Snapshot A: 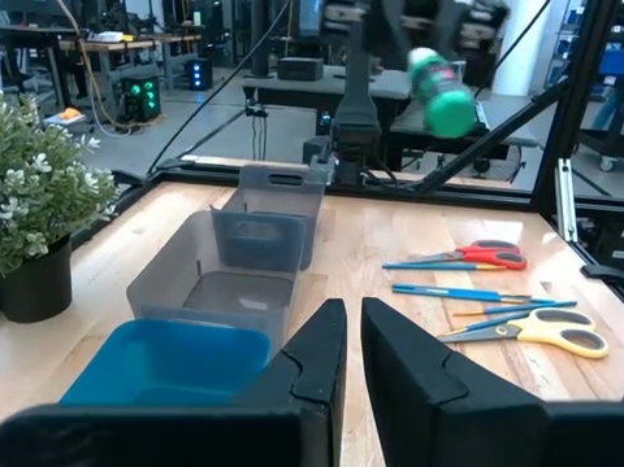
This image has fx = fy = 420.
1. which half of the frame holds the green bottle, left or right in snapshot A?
right
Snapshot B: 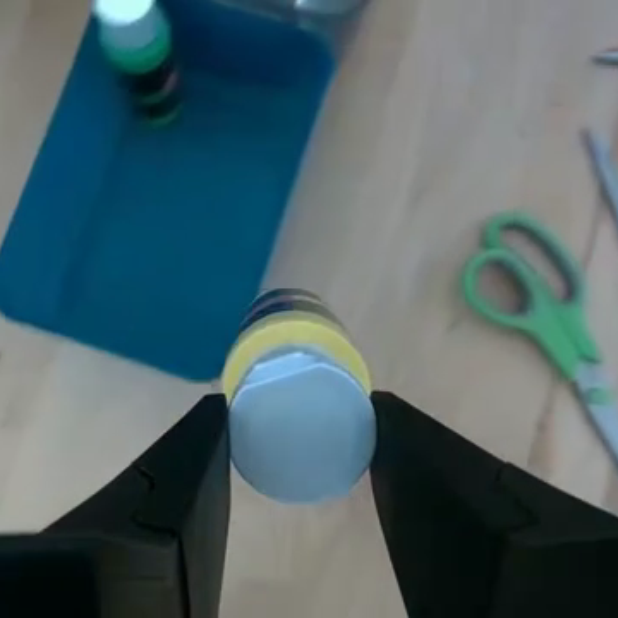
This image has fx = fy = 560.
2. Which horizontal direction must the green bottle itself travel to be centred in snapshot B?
right
